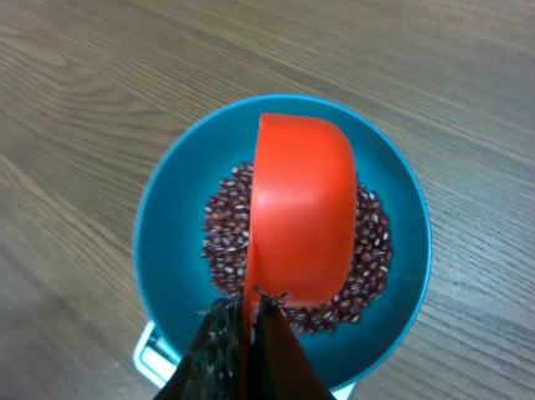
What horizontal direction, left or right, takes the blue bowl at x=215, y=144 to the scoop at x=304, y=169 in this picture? right
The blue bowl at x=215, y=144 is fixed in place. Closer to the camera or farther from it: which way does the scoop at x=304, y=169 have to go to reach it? farther
